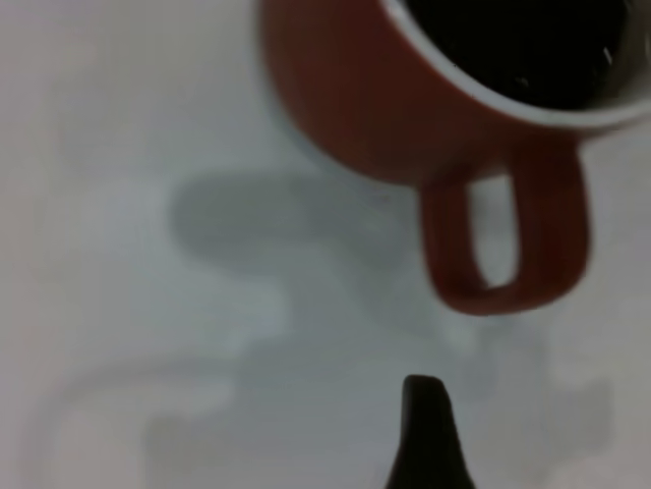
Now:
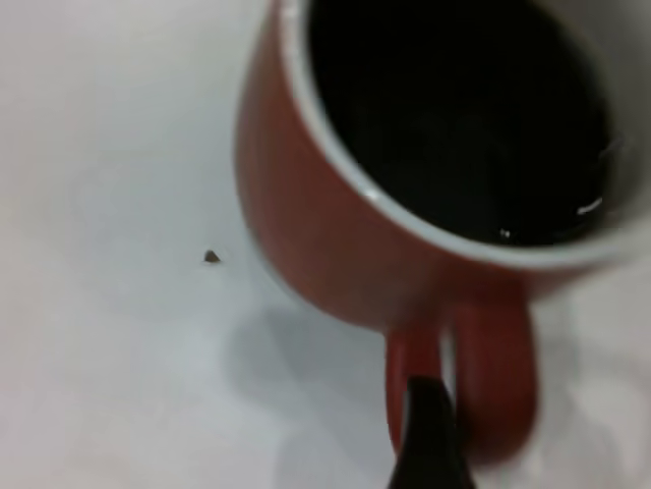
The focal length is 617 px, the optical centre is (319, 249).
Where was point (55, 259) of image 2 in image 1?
out of view
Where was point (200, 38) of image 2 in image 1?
out of view
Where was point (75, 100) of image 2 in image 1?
out of view
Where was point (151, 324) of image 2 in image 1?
out of view
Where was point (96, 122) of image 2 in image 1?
out of view
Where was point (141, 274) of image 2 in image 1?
out of view
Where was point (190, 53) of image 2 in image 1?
out of view
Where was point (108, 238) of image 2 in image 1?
out of view
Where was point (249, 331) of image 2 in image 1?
out of view
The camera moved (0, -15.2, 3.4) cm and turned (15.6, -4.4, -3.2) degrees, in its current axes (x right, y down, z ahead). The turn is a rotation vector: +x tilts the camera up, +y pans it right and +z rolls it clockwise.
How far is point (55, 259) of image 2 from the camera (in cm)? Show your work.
Match in image 1: out of view, so can't triangulate
Depth by eye ≈ 17.6 cm
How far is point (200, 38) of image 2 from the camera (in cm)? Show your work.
Match in image 1: out of view, so can't triangulate
Depth by eye ≈ 19.4 cm
